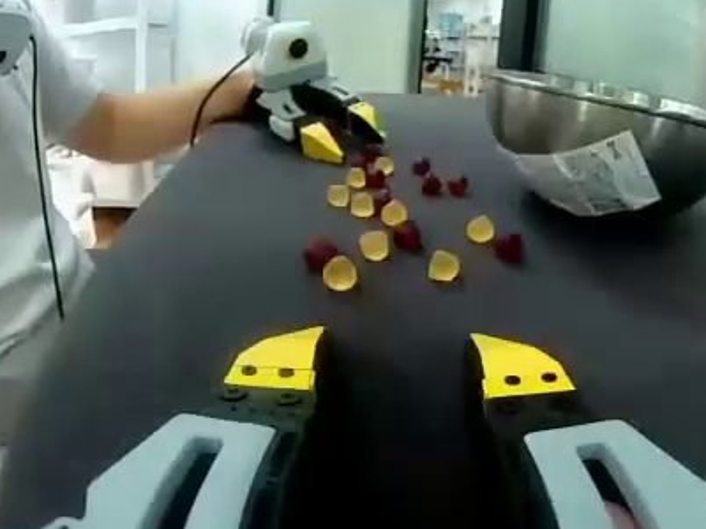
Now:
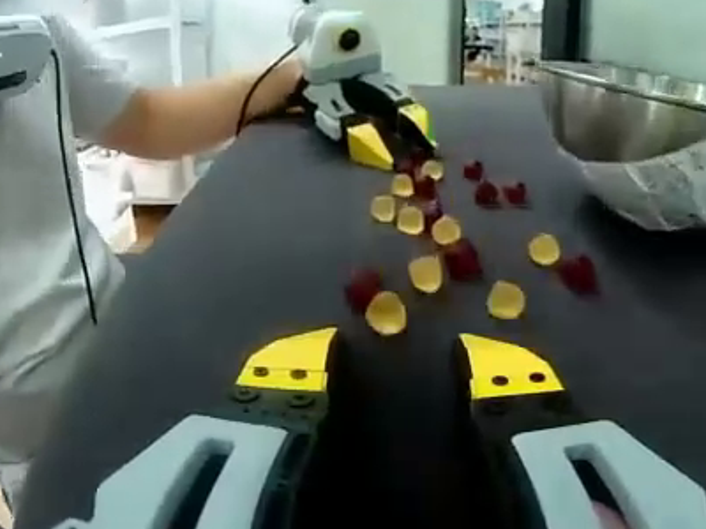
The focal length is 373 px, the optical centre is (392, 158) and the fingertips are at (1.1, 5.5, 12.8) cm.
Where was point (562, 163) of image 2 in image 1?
[501, 159]
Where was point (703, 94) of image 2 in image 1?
[638, 99]
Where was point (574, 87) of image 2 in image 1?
[513, 91]
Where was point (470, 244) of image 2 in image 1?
[415, 225]
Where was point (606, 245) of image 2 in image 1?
[540, 229]
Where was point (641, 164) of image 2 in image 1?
[567, 155]
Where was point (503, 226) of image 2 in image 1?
[446, 213]
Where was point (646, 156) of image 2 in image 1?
[572, 147]
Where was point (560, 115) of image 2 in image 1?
[500, 116]
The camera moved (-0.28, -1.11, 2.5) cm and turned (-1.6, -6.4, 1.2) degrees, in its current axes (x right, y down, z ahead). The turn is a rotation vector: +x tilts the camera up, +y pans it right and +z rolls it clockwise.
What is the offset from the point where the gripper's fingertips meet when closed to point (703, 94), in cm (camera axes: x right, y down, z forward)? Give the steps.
Match in image 1: (638, 99)
Lens distortion: too large to triangulate
Estimated depth: about 21.0 cm
Right of the camera: about 24.0 cm
Down from the camera: about -5.0 cm
Offset = (right, down, depth) - fingertips = (24.0, -5.0, 21.0) - (1.1, 5.5, 12.8) = (22.9, -10.5, 8.2) cm
Between the fingers? no
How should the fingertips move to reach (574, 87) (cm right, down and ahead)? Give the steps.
Match in image 1: (513, 91)
Lens distortion: too large to triangulate
Estimated depth: about 17.4 cm
Right of the camera: about 9.4 cm
Down from the camera: about -3.7 cm
Offset = (right, down, depth) - fingertips = (9.4, -3.7, 17.4) - (1.1, 5.5, 12.8) = (8.3, -9.2, 4.6) cm
Between the fingers? no
